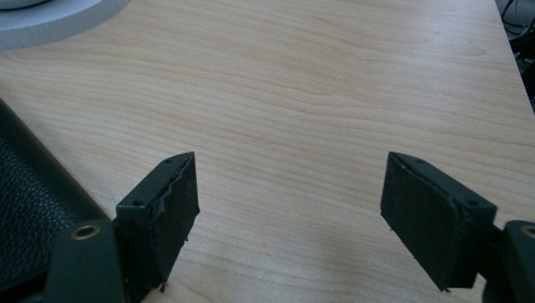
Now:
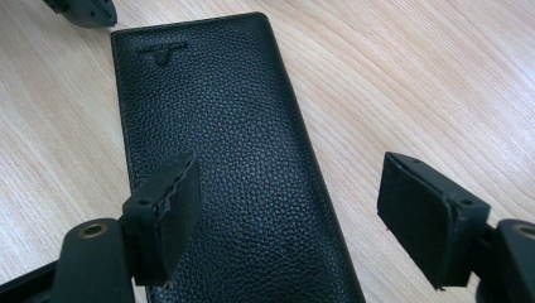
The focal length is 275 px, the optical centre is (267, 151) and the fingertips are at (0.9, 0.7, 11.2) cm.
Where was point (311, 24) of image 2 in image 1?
[76, 57]
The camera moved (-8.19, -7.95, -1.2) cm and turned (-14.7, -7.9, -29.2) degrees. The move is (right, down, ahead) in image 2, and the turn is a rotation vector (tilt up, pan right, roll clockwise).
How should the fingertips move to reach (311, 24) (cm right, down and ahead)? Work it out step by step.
Match in image 1: (76, 57)
Lens distortion: small
Corrected for the turn = (76, 57) rotated by (14.7, 7.9, 29.2) degrees = (192, -103)
Shift in y = -103 - 24 = -127 px
Pixels from centre = -103 - 151 = -254 px
Depth = (focal length * move down - pixels from centre * move ahead) / shift = (275 * (-7.95) - (-254) * (-1.2)) / (-127) = (-2186.25 - 304.8) / (-127) = -2491.05 / (-127) = 19.6 cm
Right of the camera = (x - centre x) * depth / focal length = (311 - 267) * 19.6 / 275 = 3.1 cm
Down from the camera = (y - centre y) * depth / focal length = (24 - 151) * 19.6 / 275 = -9.1 cm
Offset = (right, down, depth) - fingertips = (3.1, -9.1, 19.6) - (0.9, 0.7, 11.2) = (2.2, -9.8, 8.4) cm
Between the fingers? no
